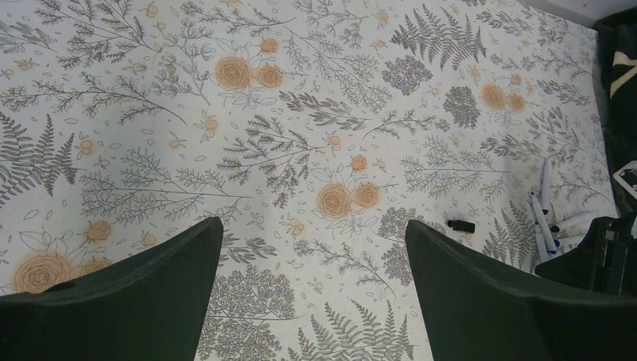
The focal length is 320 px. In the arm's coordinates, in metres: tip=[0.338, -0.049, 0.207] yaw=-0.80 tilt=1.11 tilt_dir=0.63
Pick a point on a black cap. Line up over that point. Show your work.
Black cap: pixel (460, 225)
Spot straight below the gripper: (264, 241)
Error right in the image ≈ 0.236 m
Error up in the image ≈ 0.022 m
Image right, in the arm's axes = (cos(yaw), sin(yaw)) = (cos(-0.80), sin(-0.80)) = (0.697, -0.717)
Image up, in the arm's axes = (-sin(yaw), cos(yaw)) = (0.717, 0.697)
Move = error right × image right + error up × image up = 0.236 × (0.697, -0.717) + 0.022 × (0.717, 0.697) = (0.180, -0.154) m
New position = tip + move = (0.338, -0.049) + (0.180, -0.154) = (0.518, -0.203) m
Distance to move = √(0.180² + (-0.154)²) = 0.237 m
Lined up before the move (within 0.02 m)? 0.237 ≥ 0.02, so no
